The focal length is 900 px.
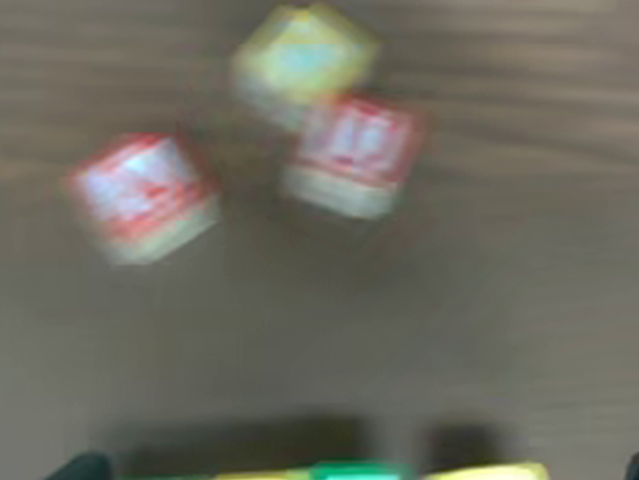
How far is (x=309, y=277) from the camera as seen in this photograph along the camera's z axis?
32.4 cm

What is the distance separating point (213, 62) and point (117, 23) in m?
0.041

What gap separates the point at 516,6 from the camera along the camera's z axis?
366mm

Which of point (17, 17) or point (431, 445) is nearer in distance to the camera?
point (431, 445)

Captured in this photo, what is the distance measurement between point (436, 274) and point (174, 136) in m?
0.110

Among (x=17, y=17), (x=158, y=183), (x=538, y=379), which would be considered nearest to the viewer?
(x=158, y=183)

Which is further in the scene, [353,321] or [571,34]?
[571,34]

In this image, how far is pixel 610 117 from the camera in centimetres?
35.4

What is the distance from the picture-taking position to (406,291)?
325mm

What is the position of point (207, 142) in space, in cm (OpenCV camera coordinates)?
(-4.1, -3.7, 33.6)

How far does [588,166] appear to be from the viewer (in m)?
0.346

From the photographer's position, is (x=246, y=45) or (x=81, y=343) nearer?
(x=81, y=343)

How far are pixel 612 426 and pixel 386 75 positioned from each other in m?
0.156

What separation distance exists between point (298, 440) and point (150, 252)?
0.083 metres

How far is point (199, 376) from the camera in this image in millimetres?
310

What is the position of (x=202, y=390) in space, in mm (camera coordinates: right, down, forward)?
(-39, 50, 309)

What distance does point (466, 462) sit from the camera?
0.309m

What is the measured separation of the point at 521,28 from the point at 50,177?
0.640 ft

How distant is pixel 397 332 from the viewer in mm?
321

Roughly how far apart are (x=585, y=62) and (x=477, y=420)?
6.06 inches

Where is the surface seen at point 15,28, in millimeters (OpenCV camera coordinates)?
(-116, -81, 343)

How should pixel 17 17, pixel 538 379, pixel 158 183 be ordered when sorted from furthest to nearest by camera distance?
pixel 17 17 → pixel 538 379 → pixel 158 183

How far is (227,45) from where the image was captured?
0.349 meters
